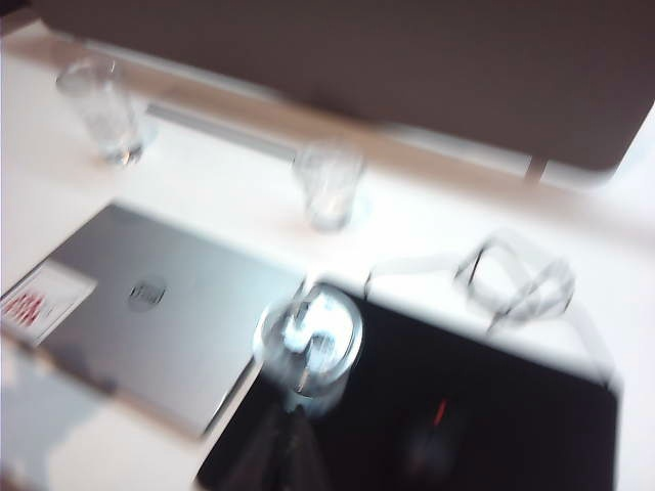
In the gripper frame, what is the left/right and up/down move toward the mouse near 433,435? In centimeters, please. I'd say 10.0 centimeters to the right and 30.7 centimeters down.
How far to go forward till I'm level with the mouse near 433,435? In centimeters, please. Something like 22.5 centimeters.
